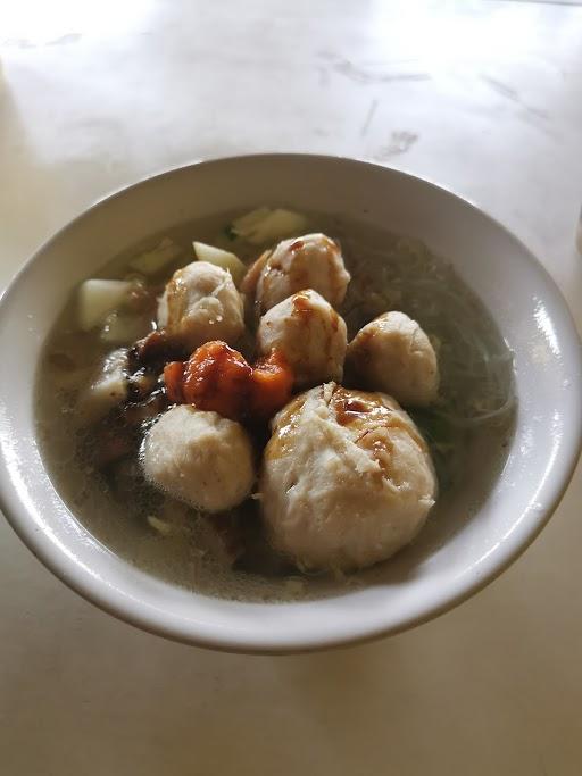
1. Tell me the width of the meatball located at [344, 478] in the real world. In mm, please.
Just about 52 millimeters.
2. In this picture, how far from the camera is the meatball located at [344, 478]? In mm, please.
About 295 millimeters from the camera.
